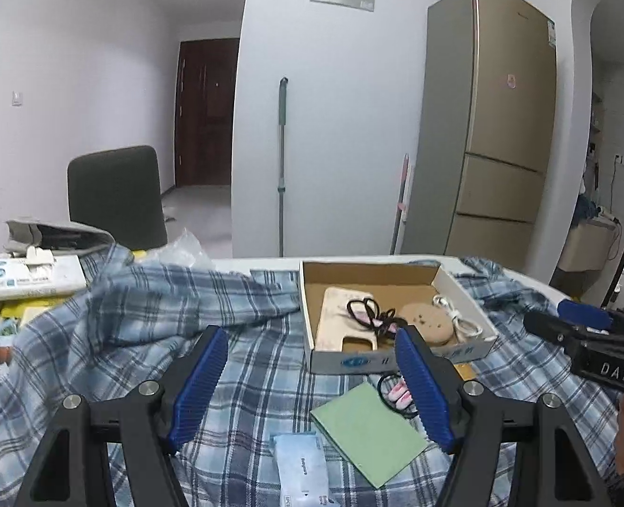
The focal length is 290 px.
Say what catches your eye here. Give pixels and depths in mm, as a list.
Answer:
- blue tissue packet (303, 478): 157 mm
- green card (367, 431): 222 mm
- dark chair (117, 196): 819 mm
- blue plaid shirt (133, 331): 269 mm
- mop (281, 179): 1386 mm
- gold fridge (488, 123): 900 mm

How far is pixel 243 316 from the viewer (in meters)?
0.340

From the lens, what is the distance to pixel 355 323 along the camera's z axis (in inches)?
14.05

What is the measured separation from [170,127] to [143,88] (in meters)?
1.011

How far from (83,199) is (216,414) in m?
0.908

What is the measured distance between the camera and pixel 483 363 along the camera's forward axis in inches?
12.17

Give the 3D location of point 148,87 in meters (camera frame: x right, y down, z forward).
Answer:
(-1.819, -1.842, 2.477)

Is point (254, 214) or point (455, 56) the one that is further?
point (254, 214)

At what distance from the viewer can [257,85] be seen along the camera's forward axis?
1.205 meters

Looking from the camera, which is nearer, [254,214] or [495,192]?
[495,192]

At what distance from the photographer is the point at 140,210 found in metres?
0.919

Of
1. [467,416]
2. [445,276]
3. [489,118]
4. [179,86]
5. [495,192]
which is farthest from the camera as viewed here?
[179,86]

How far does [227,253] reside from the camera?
2.206 metres

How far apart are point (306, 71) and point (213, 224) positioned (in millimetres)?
1874

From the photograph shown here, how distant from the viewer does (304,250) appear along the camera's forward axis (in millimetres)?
1581

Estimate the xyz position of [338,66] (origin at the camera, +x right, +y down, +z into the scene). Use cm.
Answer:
(13.1, -91.1, 120.1)

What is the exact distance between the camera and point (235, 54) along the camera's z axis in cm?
316.2

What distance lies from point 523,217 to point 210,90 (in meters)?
3.855
